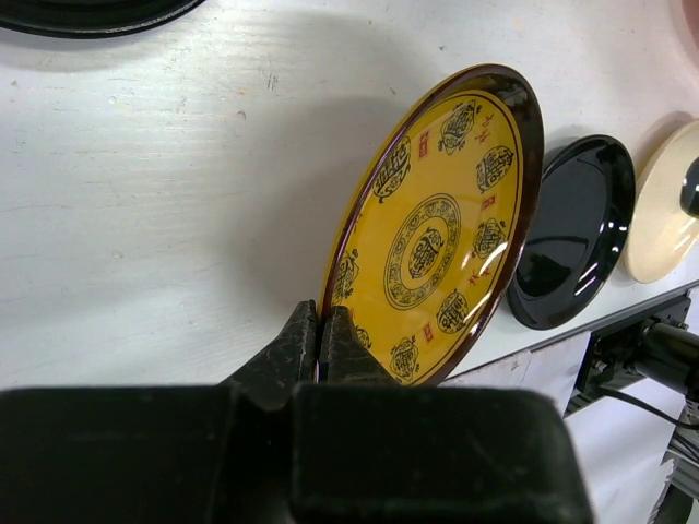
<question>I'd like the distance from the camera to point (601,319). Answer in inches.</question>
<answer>Roughly 17.0 inches from the viewpoint.</answer>
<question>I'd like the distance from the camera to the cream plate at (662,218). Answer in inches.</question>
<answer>Roughly 16.3 inches from the viewpoint.</answer>
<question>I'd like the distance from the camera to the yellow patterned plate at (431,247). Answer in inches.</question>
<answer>Roughly 7.8 inches from the viewpoint.</answer>
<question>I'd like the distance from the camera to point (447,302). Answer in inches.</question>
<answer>Roughly 8.7 inches from the viewpoint.</answer>
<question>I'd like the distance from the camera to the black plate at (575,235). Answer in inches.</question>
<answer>Roughly 13.2 inches from the viewpoint.</answer>
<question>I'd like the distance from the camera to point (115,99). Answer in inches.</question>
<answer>Roughly 6.2 inches from the viewpoint.</answer>
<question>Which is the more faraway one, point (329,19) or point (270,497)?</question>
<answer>Point (329,19) is further.</answer>
